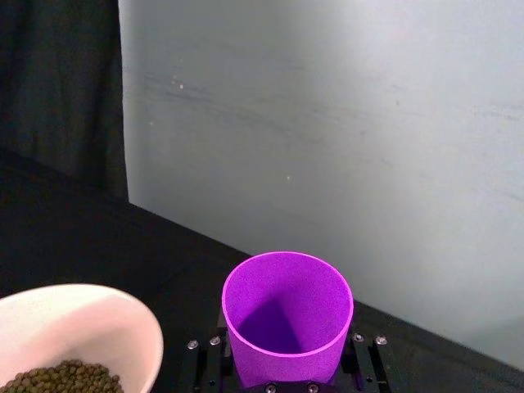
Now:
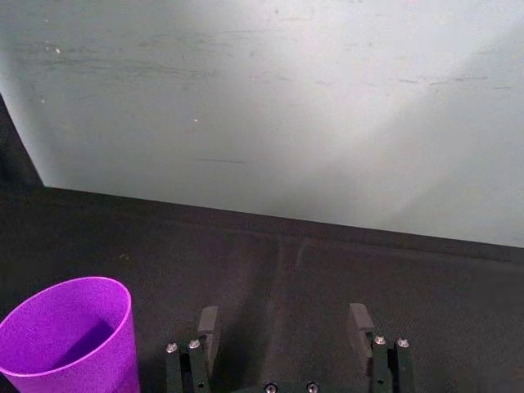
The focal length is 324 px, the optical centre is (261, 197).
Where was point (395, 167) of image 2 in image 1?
[478, 273]
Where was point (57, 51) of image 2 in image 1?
[181, 86]
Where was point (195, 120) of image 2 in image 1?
[287, 177]
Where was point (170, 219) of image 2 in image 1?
hidden
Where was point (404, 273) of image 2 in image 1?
out of view
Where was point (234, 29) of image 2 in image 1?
[352, 108]
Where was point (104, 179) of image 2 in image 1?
[182, 205]
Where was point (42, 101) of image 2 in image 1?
[151, 123]
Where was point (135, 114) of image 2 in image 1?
[232, 156]
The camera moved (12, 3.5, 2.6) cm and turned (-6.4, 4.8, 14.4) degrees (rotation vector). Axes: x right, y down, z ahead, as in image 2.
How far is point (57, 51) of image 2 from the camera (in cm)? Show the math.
Match in image 1: (181, 86)
Lens distortion: small
Corrected for the turn = (181, 86) rotated by (6.4, -4.8, -14.4) degrees = (116, 69)
Disparity in x = 116 - 57 = 59 px
Pixels from centre = 116 - 261 = -145 px
Depth = (focal length · move right - pixels from centre · move ahead) / disparity = (324 · 12 - (-145) · 2.6) / 59 = (3888 - (-377)) / 59 = 4265 / 59 = 72.3 cm
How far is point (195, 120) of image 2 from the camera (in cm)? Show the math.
Match in image 1: (287, 177)
Lens distortion: small
Corrected for the turn = (287, 177) rotated by (6.4, -4.8, -14.4) degrees = (250, 138)
Disparity in x = 250 - 195 = 55 px
Pixels from centre = 250 - 261 = -11 px
Depth = (focal length · move right - pixels from centre · move ahead) / disparity = (324 · 12 - (-11) · 2.6) / 55 = (3888 - (-28.6)) / 55 = 3916.6 / 55 = 71.2 cm
